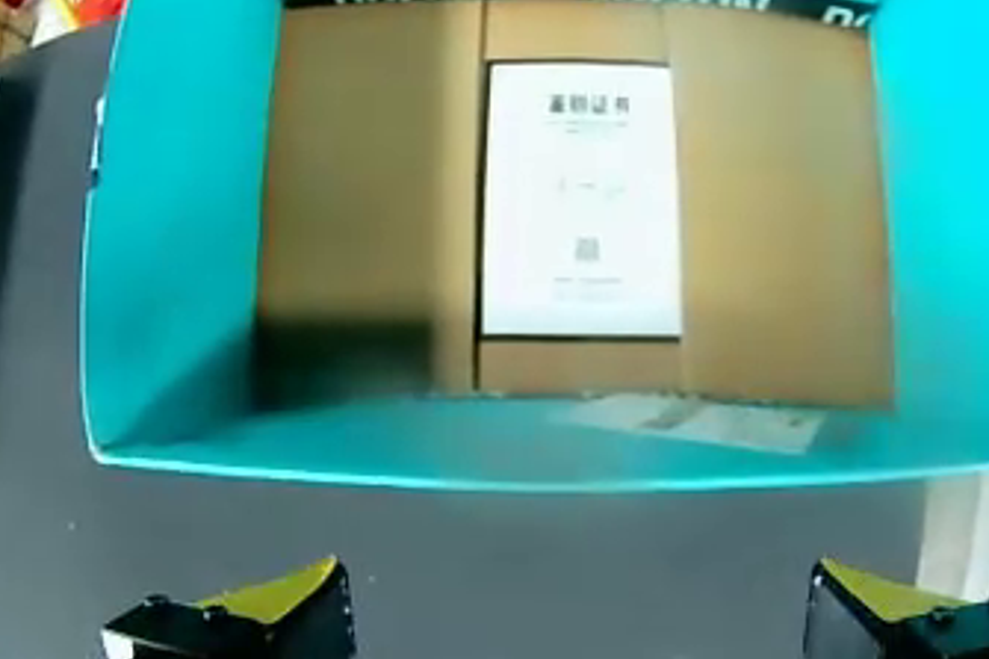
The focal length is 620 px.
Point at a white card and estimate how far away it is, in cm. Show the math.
Pixel: (577, 158)
Edges: (485, 199), (677, 199)
Apparent size = 677 - 485 = 192 px
Real size: about 10.9 cm
Depth = focal length * real size / apparent size = 620 * 10.9 / 192 = 35.2 cm
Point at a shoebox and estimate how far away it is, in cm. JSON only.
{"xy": [656, 199], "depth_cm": 34.5}
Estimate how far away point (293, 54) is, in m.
0.336
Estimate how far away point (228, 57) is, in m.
0.280
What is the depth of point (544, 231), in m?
0.345
